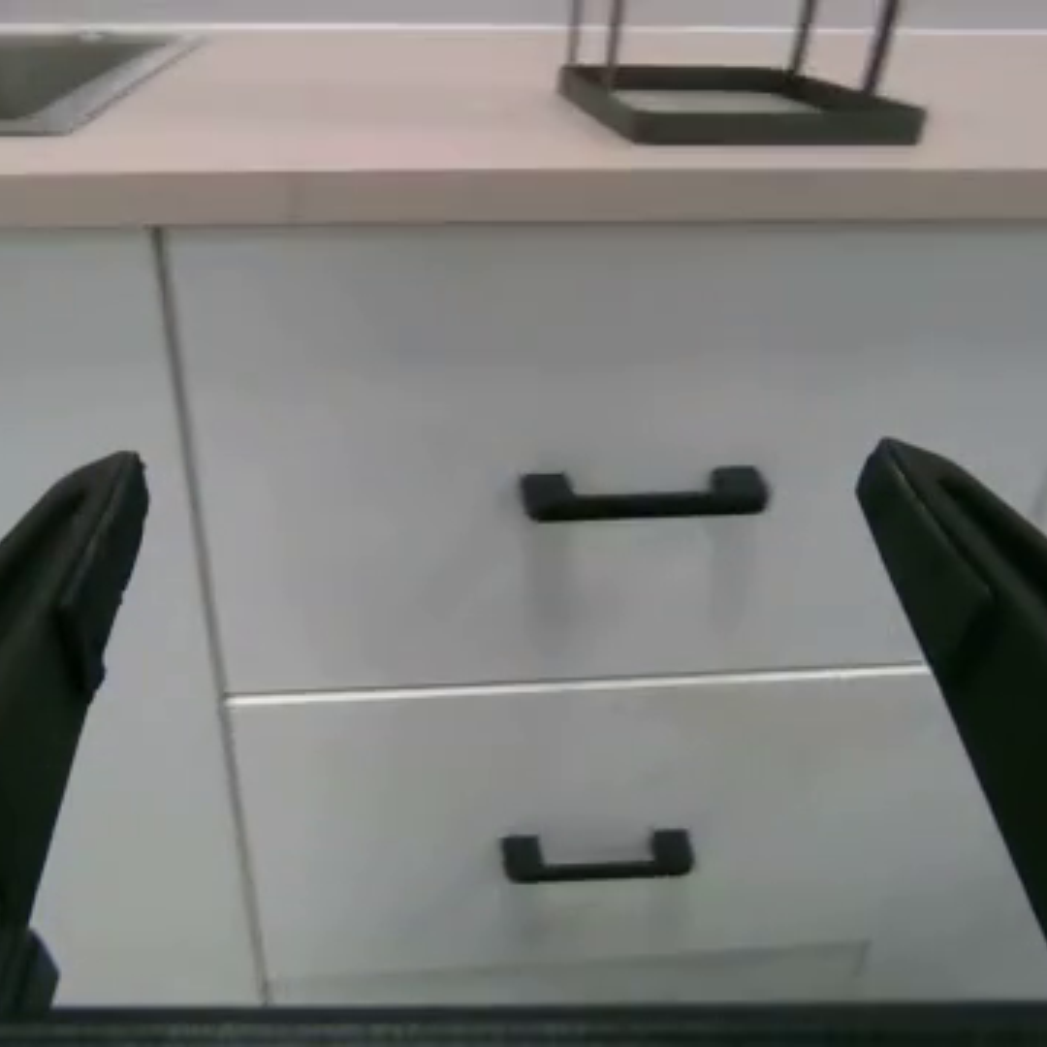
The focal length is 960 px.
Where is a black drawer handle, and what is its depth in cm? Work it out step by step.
Position in the image: (740, 484)
Edges: (522, 500), (769, 489)
Apparent size = sqrt((769 - 522)^2 + (500 - 489)^2) = 247 px
True size: about 10.2 cm
Depth = focal length * true size / apparent size = 960 * 10.2 / 247 = 39.6 cm
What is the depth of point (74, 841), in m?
0.506
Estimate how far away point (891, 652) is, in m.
0.465
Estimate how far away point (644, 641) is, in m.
0.451
